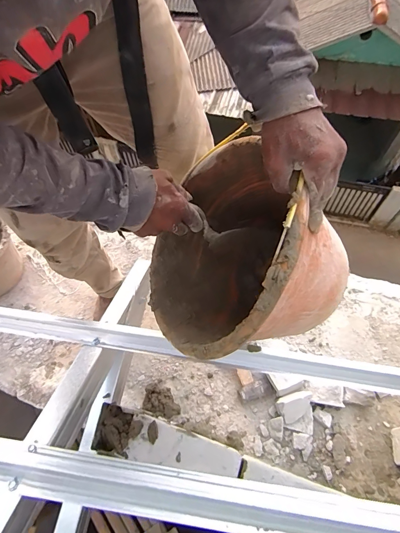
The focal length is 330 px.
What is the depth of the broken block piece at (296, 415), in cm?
75.8
